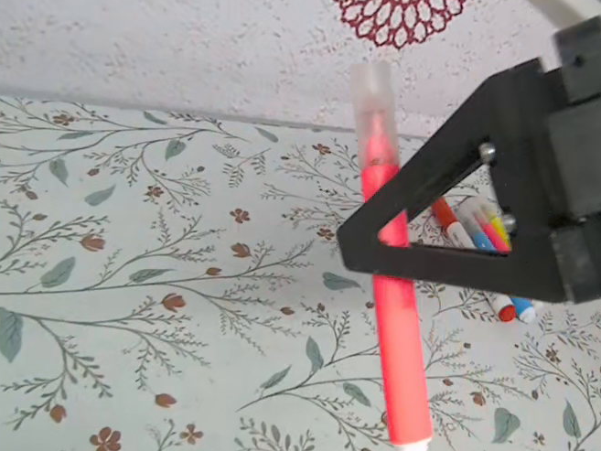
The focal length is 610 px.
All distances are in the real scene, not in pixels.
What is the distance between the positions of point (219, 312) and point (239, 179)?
0.493ft

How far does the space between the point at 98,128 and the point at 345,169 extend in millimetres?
225

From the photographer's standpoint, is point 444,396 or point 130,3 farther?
point 130,3

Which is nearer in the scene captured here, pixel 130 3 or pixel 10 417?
pixel 10 417

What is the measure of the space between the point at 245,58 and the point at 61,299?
1.046 ft

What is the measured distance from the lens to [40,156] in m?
0.518

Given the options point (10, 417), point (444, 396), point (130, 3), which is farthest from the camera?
point (130, 3)

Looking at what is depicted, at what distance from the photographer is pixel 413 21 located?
663mm

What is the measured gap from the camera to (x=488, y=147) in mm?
181

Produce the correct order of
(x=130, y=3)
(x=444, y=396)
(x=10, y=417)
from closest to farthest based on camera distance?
(x=10, y=417) → (x=444, y=396) → (x=130, y=3)

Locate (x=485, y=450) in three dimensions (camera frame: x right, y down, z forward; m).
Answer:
(0.127, 0.144, 0.410)

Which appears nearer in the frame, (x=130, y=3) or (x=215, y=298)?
(x=215, y=298)

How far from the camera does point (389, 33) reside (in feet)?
2.189

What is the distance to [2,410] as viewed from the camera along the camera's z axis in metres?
0.360

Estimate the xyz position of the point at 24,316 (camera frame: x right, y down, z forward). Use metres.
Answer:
(-0.166, 0.052, 0.406)

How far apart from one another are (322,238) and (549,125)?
37.9cm

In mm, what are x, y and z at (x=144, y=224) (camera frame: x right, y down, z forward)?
(-115, -2, 490)

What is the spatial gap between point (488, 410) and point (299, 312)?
15.3 centimetres

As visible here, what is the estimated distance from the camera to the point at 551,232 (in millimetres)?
166

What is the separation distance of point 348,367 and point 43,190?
0.259 m

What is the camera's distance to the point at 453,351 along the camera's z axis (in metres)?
0.469

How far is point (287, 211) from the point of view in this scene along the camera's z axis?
21.38 inches

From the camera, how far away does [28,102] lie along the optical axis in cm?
56.6
